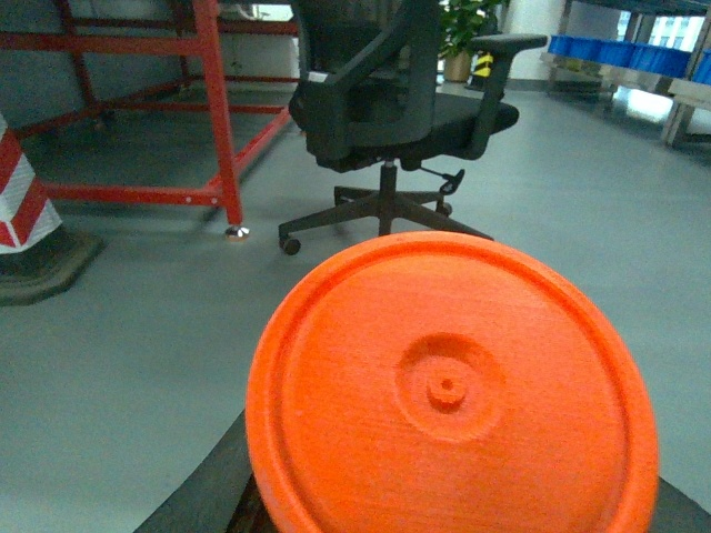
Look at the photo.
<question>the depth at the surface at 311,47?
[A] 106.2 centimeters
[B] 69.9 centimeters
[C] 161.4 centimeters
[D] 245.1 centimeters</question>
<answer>A</answer>
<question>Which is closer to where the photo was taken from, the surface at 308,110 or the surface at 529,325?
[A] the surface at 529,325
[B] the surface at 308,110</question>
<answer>A</answer>
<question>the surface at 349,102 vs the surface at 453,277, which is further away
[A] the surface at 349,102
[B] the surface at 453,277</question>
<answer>A</answer>
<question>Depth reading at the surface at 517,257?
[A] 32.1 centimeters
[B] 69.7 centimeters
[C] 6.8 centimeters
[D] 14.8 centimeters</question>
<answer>C</answer>
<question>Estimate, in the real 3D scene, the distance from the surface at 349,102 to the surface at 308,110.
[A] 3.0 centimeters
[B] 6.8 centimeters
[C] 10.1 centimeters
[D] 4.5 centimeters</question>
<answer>C</answer>
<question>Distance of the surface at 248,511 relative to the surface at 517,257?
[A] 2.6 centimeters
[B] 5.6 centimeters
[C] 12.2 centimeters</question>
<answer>B</answer>
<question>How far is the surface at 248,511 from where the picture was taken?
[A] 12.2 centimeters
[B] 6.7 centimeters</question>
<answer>B</answer>
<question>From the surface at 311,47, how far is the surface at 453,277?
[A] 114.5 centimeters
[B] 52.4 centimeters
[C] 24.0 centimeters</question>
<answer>A</answer>
